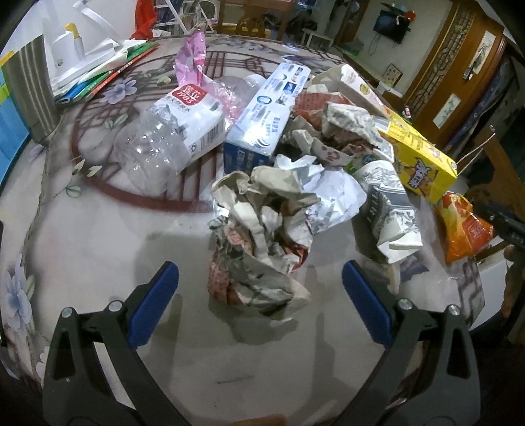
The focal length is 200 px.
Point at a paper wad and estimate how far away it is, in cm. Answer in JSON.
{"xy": [265, 238], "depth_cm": 9.8}
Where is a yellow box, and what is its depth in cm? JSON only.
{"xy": [423, 169], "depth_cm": 17.5}
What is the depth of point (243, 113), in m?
0.15
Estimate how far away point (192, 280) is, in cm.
13.1
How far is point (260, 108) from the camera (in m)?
0.16
